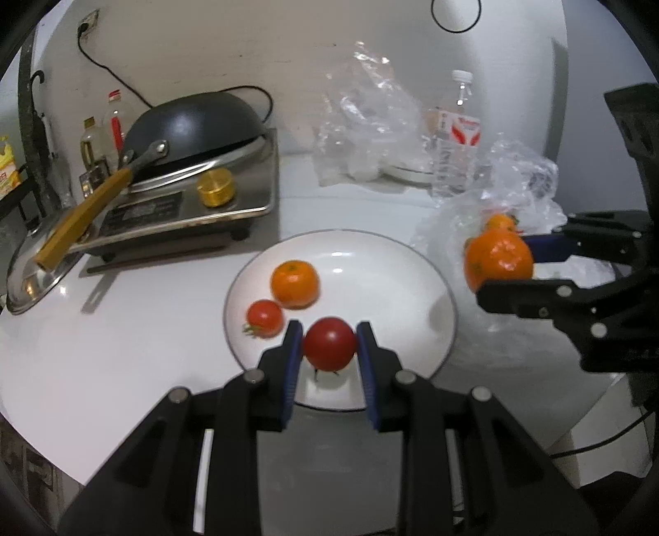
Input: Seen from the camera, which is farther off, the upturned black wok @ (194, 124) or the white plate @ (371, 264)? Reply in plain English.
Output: Of the upturned black wok @ (194, 124) and the white plate @ (371, 264), the one with the larger depth is the upturned black wok.
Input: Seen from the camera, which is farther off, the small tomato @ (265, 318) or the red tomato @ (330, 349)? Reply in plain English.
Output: Of the small tomato @ (265, 318) and the red tomato @ (330, 349), the one with the larger depth is the small tomato.
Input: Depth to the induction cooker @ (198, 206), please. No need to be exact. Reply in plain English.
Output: The depth of the induction cooker @ (198, 206) is 23 cm.
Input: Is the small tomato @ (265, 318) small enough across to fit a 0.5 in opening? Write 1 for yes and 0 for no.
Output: 0
